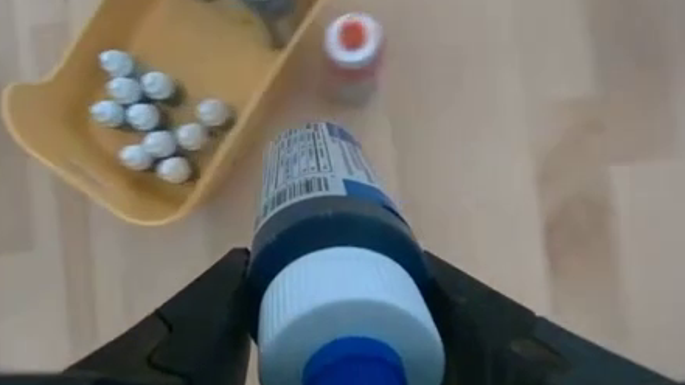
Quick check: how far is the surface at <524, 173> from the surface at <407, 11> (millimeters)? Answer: About 137 mm.
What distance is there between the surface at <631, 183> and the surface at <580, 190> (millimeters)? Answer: My estimate is 32 mm.
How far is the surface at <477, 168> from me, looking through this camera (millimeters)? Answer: It's about 355 mm away.
